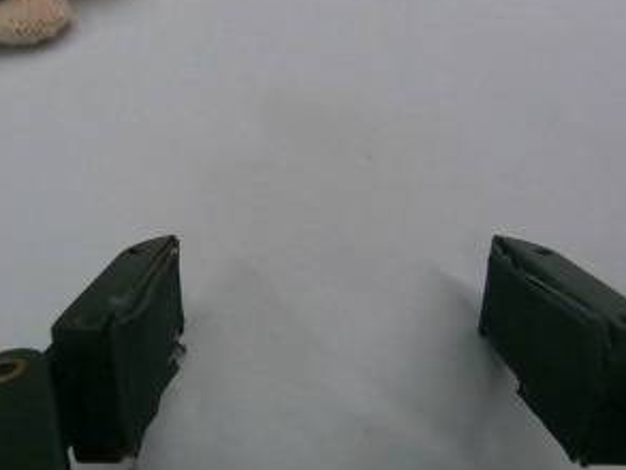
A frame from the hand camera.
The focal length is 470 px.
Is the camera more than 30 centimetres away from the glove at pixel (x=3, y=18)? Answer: no
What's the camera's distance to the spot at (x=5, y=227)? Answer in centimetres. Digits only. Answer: 11.6
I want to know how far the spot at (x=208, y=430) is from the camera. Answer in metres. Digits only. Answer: 0.093
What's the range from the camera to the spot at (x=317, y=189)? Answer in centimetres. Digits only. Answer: 12.4
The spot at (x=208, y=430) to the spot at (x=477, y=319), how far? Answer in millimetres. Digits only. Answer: 64
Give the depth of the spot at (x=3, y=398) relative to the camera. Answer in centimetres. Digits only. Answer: 5.0
